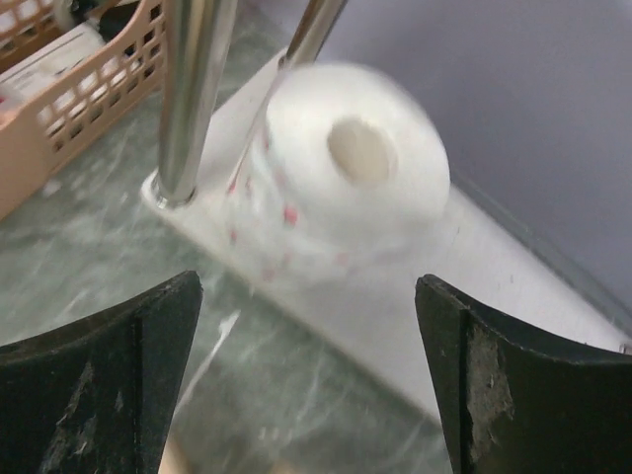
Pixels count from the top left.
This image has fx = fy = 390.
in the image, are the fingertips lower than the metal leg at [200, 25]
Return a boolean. true
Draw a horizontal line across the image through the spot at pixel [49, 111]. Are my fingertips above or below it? below
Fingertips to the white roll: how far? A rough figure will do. 3 inches
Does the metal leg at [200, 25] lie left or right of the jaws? left
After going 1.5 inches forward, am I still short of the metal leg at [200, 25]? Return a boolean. true
